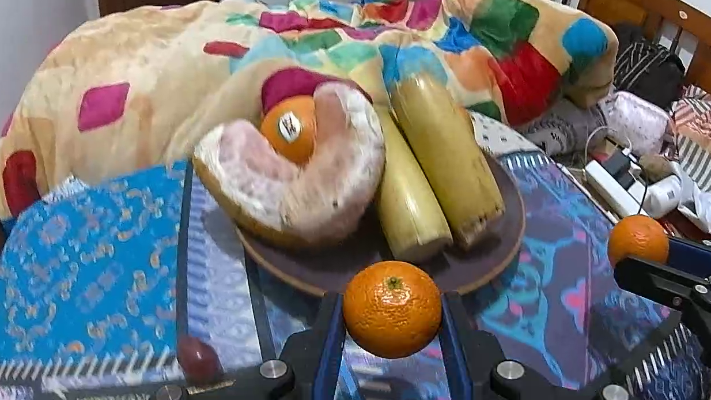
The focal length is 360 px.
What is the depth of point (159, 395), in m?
0.062
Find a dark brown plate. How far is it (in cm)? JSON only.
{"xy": [317, 272], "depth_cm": 18.2}
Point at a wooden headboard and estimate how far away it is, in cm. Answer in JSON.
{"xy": [666, 14], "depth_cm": 85.5}
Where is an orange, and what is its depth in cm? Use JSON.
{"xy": [390, 305], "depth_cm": 10.6}
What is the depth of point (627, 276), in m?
0.148
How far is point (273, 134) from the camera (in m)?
0.213
